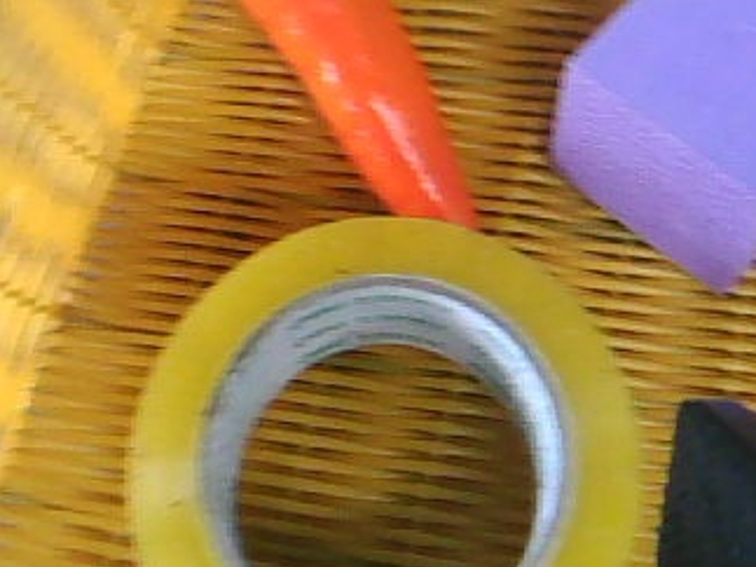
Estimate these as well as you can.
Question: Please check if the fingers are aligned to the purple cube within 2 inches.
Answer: no

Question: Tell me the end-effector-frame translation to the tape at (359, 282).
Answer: 0.1 inches to the right; 1.7 inches down; 5.7 inches forward

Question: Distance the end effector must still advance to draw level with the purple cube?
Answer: approx. 6.2 inches

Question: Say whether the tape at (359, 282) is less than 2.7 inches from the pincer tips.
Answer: no

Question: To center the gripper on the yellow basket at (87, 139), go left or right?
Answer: left

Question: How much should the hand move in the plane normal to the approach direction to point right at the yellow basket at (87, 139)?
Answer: 2.8 inches to the left; 1.1 inches down

